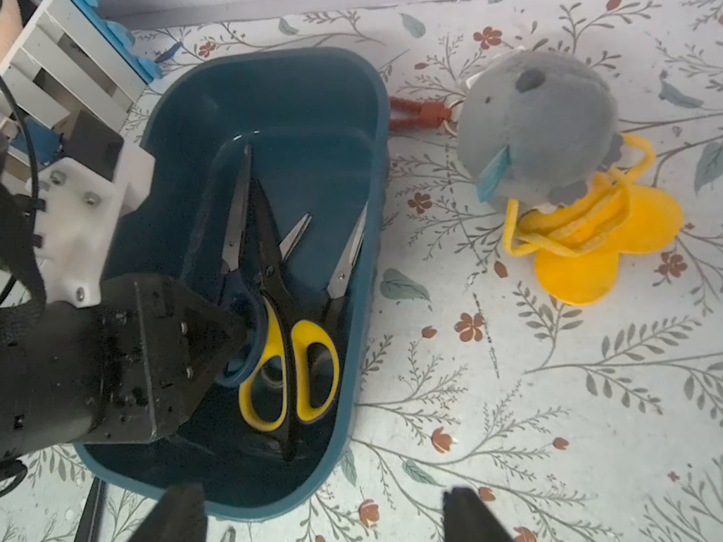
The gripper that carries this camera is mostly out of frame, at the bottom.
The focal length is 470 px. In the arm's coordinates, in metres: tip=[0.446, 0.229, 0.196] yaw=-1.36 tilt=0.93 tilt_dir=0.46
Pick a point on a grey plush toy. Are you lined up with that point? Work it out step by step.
Grey plush toy: pixel (537, 113)
Spot straight below the gripper: (427, 495)
Error right in the picture ≈ 0.074 m
Error up in the picture ≈ 0.156 m
Picture right, in the arm's axes = (cos(yaw), sin(yaw)) = (cos(-1.36), sin(-1.36)) = (0.209, -0.978)
Picture up, in the arm's axes = (-sin(yaw), cos(yaw)) = (0.978, 0.209)
Move = error right × picture right + error up × picture up = 0.074 × (0.209, -0.978) + 0.156 × (0.978, 0.209) = (0.168, -0.040) m
Target = tip + move = (0.446, 0.229) + (0.168, -0.040) = (0.614, 0.189) m
Length of the move = √(0.168² + (-0.040)²) = 0.173 m
Lined up (within 0.02 m)? 0.173 ≥ 0.02, so no
